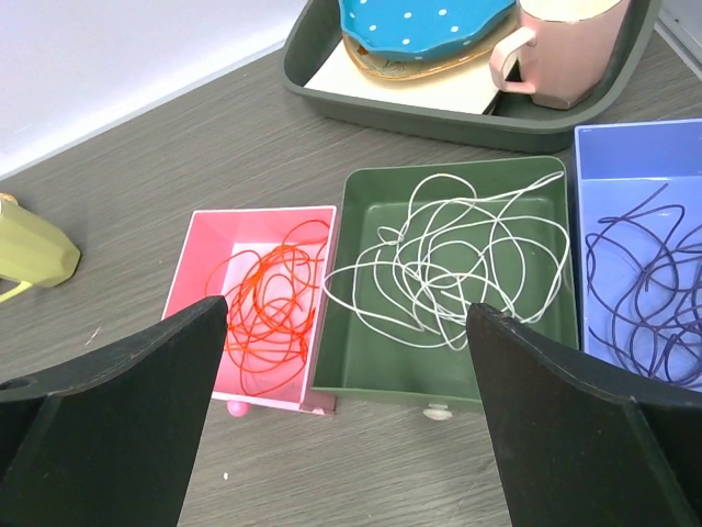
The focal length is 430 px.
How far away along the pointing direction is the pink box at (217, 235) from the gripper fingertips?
Roughly 22.2 centimeters ahead of the tips.

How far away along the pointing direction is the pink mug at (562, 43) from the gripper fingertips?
Roughly 26.6 centimeters ahead of the tips.

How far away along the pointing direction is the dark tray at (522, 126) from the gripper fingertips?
Roughly 23.0 centimeters ahead of the tips.

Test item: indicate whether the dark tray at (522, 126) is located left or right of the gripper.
Right for the dark tray at (522, 126).

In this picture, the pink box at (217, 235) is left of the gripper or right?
Left!

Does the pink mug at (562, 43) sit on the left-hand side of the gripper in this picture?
no

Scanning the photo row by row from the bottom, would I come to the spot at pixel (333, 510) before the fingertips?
Yes.

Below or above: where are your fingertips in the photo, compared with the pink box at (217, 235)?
In the photo, the fingertips are below the pink box at (217, 235).

